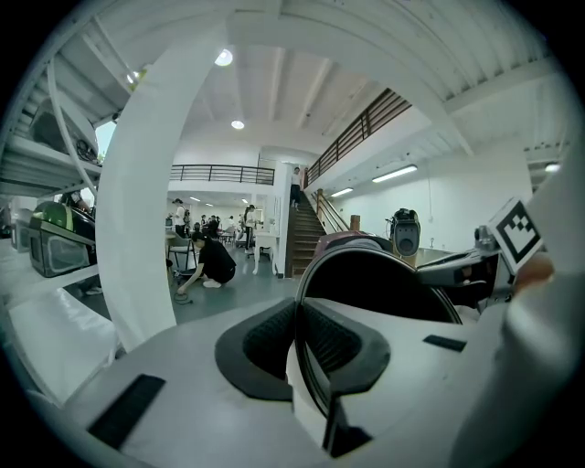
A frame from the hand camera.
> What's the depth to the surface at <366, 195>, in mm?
Roughly 3831 mm from the viewpoint.
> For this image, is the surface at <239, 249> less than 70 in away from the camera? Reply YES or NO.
NO
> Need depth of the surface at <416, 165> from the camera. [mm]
1958 mm.
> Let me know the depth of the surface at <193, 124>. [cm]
The camera is 419.6 cm from the surface at <193, 124>.
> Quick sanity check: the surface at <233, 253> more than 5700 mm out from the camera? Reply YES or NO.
NO
